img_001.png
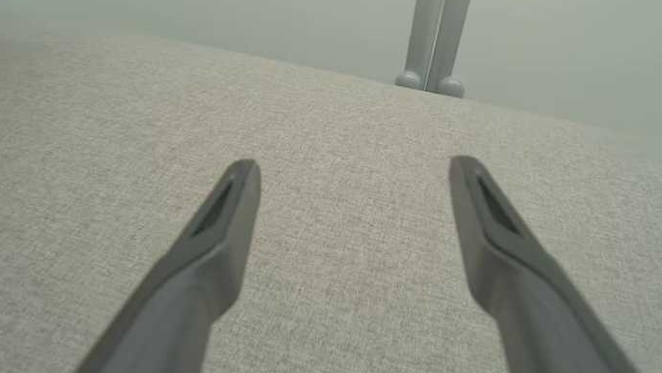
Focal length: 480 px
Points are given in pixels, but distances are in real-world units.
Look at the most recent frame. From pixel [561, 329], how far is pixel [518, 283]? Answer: 1.0 cm
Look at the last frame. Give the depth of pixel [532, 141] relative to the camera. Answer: 35.1 cm
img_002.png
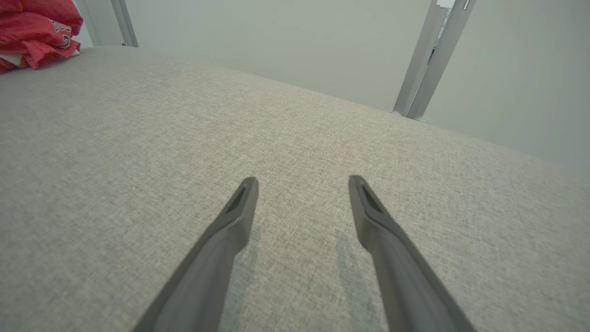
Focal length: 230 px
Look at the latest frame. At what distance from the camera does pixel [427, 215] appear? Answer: 14.3 cm
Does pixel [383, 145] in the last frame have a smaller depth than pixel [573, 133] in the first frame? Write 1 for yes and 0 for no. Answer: 1
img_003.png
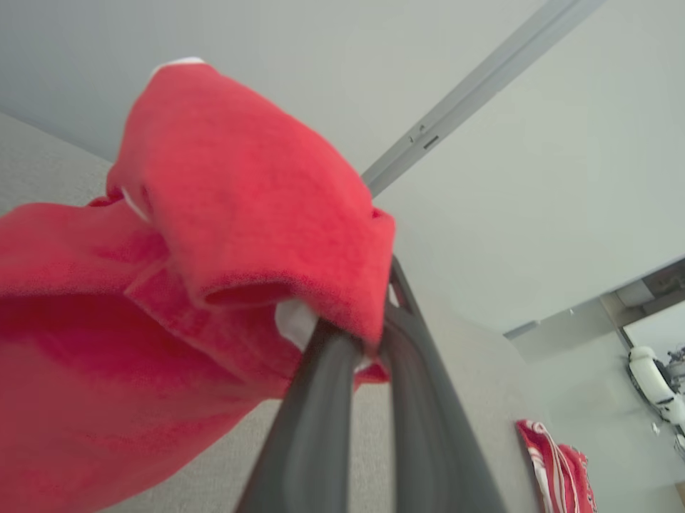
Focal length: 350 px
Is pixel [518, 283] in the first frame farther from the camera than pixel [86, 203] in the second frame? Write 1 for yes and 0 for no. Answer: 0
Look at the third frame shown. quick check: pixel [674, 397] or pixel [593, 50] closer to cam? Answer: pixel [593, 50]
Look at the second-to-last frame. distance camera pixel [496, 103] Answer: 47.8 cm
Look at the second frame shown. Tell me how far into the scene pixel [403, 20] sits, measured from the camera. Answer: 46.9 cm
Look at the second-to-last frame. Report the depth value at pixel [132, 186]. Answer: 14.3 cm
